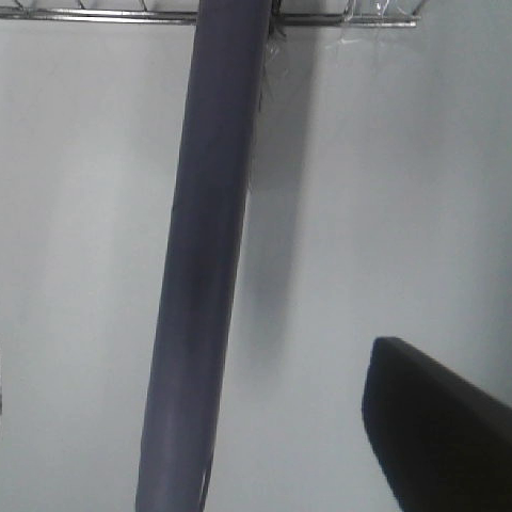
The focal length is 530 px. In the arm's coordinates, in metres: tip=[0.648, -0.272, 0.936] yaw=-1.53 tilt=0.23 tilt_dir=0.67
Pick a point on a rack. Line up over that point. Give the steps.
Rack: pixel (372, 15)
Going straight down, the gripper lands at: (207, 285)
Offset right in the image ≈ 0.079 m
Offset up in the image ≈ 0.122 m
Image right, in the arm's axes = (cos(yaw), sin(yaw)) = (cos(-1.53), sin(-1.53)) = (0.041, -0.999)
Image up, in the arm's axes = (-sin(yaw), cos(yaw)) = (0.999, 0.041)
Move = offset right * image right + offset up * image up = 0.079 * (0.041, -0.999) + 0.122 * (0.999, 0.041) = (0.125, -0.074) m
New position = tip + move = (0.648, -0.272) + (0.125, -0.074) = (0.773, -0.346) m
Length of the move = sqrt(0.125^2 + (-0.074)^2) = 0.145 m
Already lined up (within 0.02 m)? 0.145 >= 0.02, so no
